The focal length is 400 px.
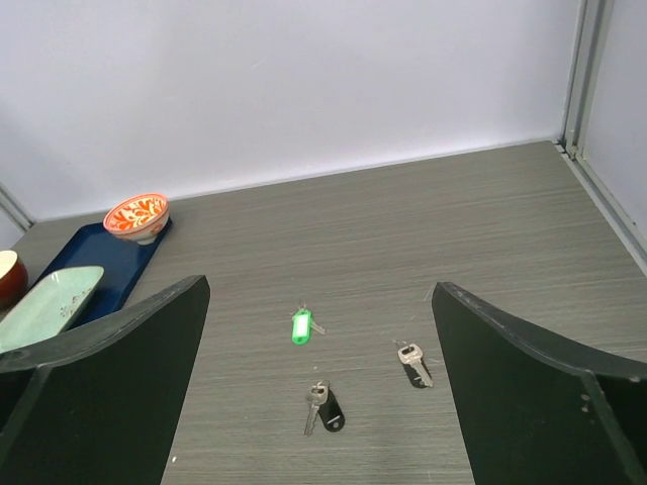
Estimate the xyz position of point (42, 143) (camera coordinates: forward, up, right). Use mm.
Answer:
(803, 201, -578)

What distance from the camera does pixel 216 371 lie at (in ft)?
1.557

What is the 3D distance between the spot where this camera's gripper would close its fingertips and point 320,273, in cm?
40.8

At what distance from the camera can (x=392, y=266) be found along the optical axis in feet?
1.753

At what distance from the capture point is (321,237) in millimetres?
614

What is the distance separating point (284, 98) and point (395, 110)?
0.196m

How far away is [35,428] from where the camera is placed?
63 mm

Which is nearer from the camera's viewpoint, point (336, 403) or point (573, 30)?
point (336, 403)

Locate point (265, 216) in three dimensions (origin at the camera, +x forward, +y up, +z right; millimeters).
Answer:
(694, 44, -104)

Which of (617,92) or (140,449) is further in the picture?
(617,92)

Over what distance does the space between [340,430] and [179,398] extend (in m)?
0.302

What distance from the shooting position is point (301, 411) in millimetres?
411

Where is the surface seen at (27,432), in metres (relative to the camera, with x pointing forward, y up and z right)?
(0.062, -0.030, -0.047)

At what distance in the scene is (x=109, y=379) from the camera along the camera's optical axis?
0.275 ft

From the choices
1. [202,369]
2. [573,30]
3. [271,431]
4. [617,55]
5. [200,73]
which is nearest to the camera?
[271,431]

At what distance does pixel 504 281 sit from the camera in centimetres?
47.2

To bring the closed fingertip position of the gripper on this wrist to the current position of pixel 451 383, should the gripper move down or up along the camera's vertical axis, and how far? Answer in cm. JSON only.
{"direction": "down", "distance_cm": 2.9}

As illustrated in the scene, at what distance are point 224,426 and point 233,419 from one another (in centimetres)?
1.1

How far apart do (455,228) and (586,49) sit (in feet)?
1.097

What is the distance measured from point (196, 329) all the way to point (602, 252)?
1.647 feet

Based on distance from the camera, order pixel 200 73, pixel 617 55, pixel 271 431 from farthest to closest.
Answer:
1. pixel 200 73
2. pixel 617 55
3. pixel 271 431

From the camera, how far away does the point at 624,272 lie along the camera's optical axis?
1.450ft

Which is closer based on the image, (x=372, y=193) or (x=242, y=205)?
(x=372, y=193)

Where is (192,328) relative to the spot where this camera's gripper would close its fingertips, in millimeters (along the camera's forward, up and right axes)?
(-14, -12, -43)

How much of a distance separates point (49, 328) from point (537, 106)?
0.859 metres

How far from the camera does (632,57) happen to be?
0.479m

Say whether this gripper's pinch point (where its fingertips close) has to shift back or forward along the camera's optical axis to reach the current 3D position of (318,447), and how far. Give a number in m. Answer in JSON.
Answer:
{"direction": "forward", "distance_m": 0.230}
